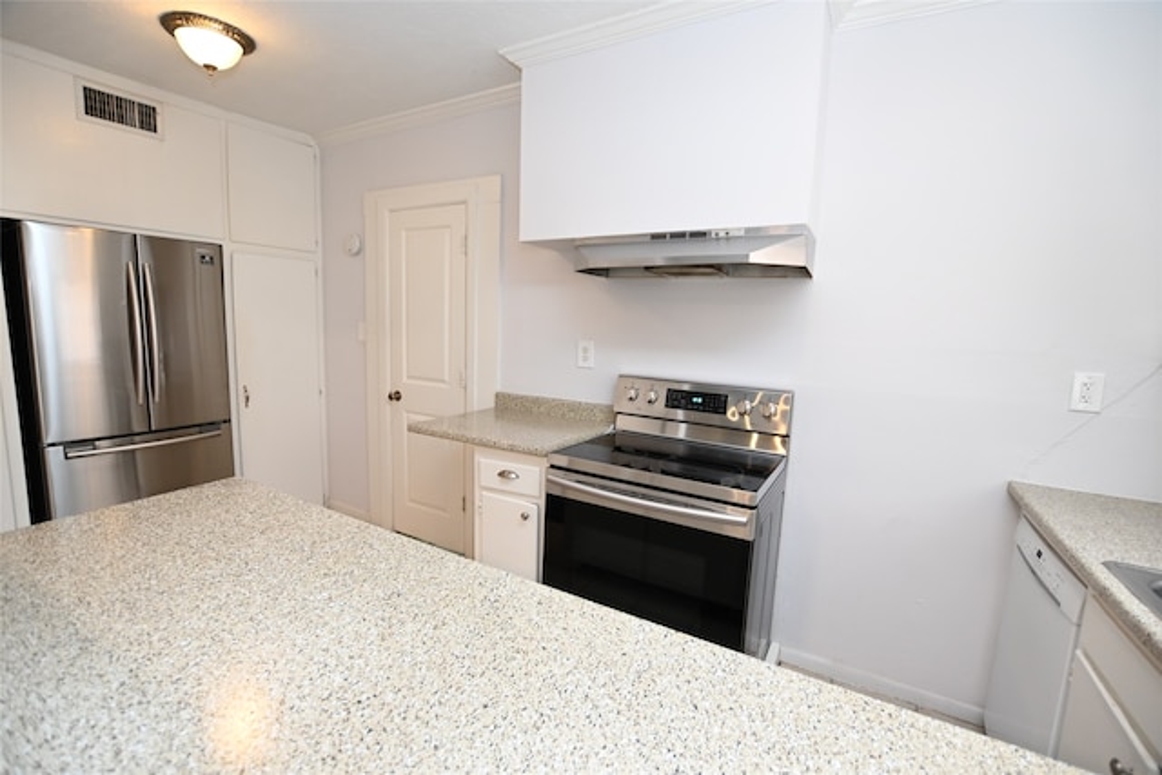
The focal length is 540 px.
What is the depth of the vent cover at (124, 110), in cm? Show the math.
Opposite edges: (80, 99), (158, 121)
Real size ≈ 37.9 cm
Size in the image = √((158 − 80)² + (121 − 99)²) = 81 px
Distance = focal length × real size ÷ size in the image = 540 × 37.9 ÷ 81 = 252.7 cm
